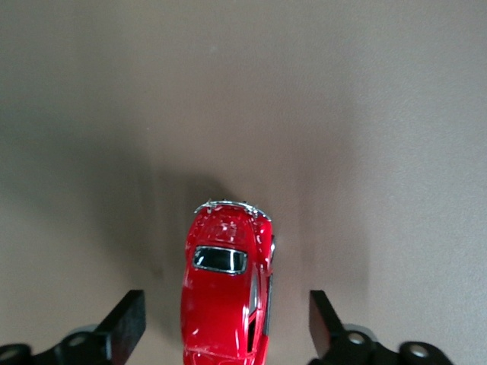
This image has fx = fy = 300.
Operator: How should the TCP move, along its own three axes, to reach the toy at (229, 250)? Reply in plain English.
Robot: The gripper-frame move from the fingertips to the toy at (229, 250) is 0.003m right, 0.037m up and 0.031m back.
